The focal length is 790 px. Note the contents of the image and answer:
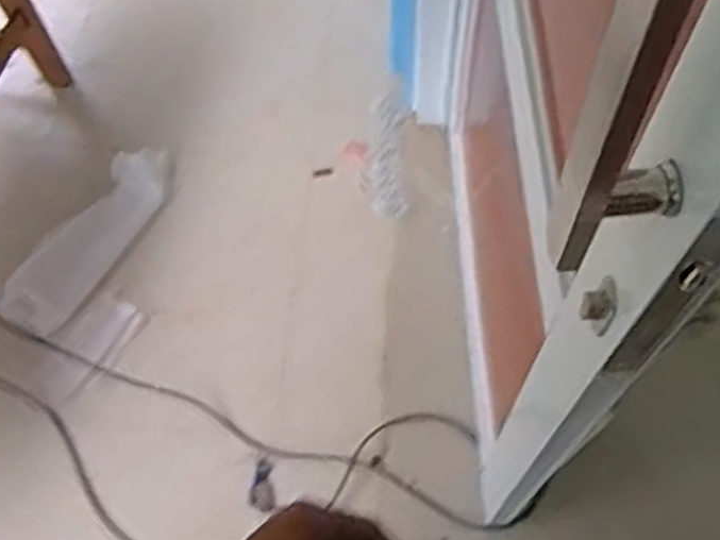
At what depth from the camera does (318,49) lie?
1.850 m

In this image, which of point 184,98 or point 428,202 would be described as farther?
point 184,98

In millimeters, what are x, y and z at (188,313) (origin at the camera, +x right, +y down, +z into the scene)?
(-339, 81, 1586)

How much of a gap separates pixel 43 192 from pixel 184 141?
321 millimetres

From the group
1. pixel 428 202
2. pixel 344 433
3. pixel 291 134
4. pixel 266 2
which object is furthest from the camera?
pixel 266 2

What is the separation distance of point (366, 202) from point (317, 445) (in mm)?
505

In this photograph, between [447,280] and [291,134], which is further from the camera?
[291,134]

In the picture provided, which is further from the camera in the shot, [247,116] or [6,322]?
[247,116]

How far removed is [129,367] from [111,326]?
0.286ft

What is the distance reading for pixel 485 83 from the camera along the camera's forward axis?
146.2 cm

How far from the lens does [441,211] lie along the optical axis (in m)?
1.572

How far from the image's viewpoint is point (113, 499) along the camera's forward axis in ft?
4.788

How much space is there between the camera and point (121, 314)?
5.118 feet

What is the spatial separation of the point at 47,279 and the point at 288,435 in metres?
0.574

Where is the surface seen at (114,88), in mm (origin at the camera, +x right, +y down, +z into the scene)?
(-581, -431, 1841)

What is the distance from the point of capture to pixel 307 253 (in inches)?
64.31

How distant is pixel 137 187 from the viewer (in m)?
1.659

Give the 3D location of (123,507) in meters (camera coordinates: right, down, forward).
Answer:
(-0.416, 0.415, 1.451)

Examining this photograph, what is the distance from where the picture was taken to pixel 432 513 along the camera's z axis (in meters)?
1.384

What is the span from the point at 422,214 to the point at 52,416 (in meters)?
0.799

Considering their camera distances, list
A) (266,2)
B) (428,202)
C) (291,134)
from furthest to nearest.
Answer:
(266,2) > (291,134) > (428,202)

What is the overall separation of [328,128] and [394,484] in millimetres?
775

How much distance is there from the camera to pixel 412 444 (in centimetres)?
141.9
